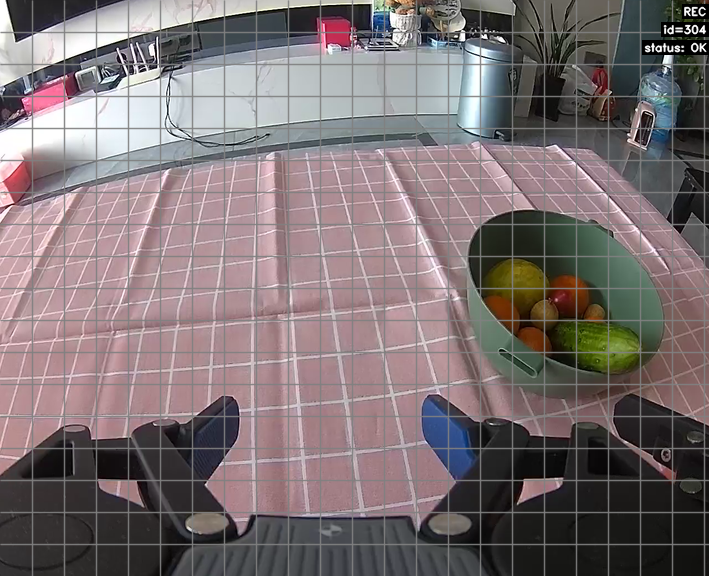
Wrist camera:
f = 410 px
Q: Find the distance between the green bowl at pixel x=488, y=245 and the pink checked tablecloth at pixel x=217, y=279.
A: Around 28.3 cm.
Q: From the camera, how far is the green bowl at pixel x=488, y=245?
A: The camera is 37.8 cm from the green bowl at pixel x=488, y=245.
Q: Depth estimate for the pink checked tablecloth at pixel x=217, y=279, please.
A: It's 43.4 cm away.
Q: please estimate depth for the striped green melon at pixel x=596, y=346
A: Roughly 25.0 cm.
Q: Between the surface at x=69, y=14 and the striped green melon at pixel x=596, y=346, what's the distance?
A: I get 206.8 cm.
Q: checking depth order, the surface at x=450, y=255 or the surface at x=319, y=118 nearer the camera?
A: The surface at x=450, y=255, I think.
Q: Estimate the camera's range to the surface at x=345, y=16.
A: Roughly 163.6 cm from the viewpoint.
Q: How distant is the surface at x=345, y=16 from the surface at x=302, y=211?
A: Approximately 162.1 cm.
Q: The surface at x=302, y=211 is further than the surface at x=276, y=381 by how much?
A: The surface at x=302, y=211 sits 17.5 cm further back.
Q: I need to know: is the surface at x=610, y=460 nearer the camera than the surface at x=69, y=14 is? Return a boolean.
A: True
